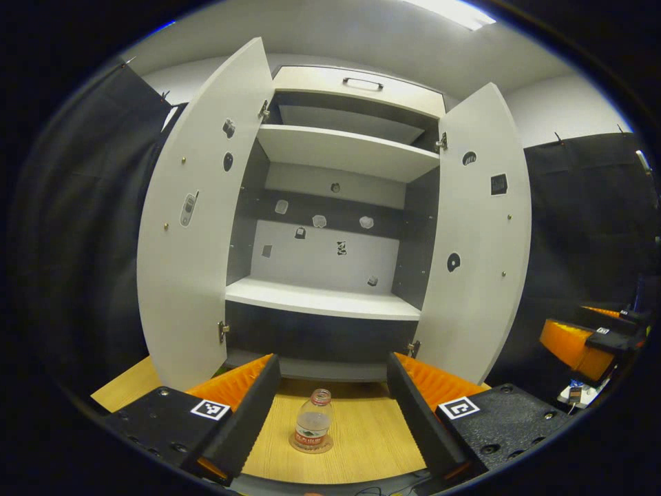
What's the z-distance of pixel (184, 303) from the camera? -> 27.3 cm.
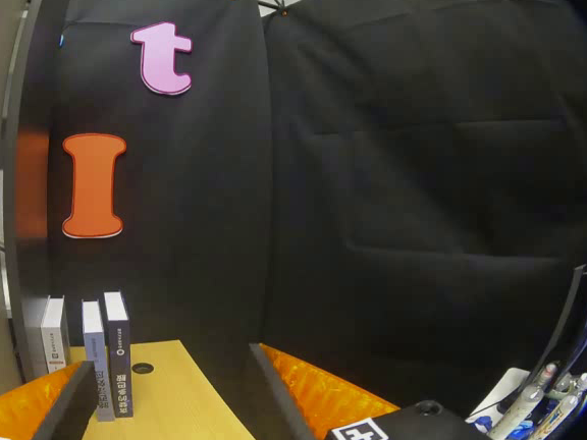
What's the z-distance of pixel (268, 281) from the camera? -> 122.8 cm.
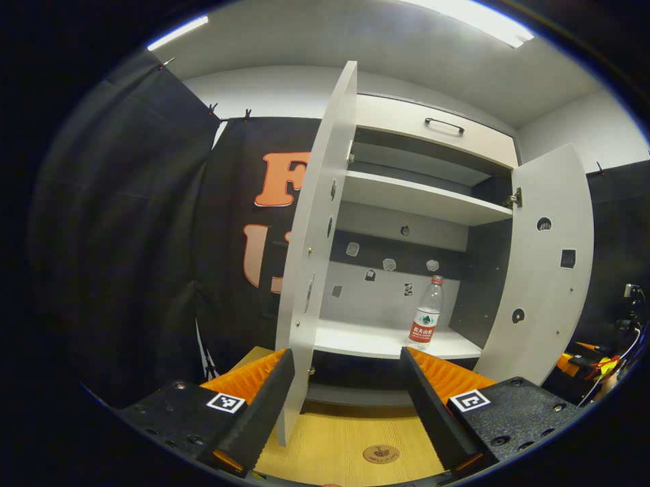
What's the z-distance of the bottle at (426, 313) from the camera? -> 45.5 cm.
